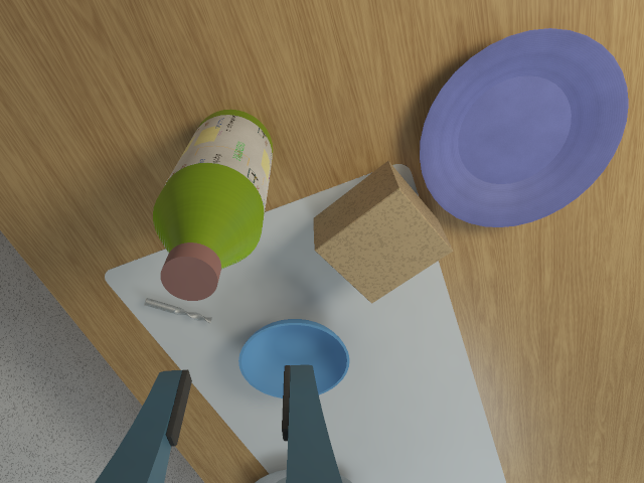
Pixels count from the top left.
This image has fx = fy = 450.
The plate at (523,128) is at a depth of 39.1 centimeters.
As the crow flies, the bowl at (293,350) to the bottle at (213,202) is 30.9 centimeters.
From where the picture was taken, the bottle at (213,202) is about 26.1 centimeters away.
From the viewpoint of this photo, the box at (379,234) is 38.2 centimeters away.
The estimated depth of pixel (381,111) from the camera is 38.2 centimeters.
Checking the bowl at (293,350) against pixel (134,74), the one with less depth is pixel (134,74).
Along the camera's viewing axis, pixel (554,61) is 35.5 centimeters out.
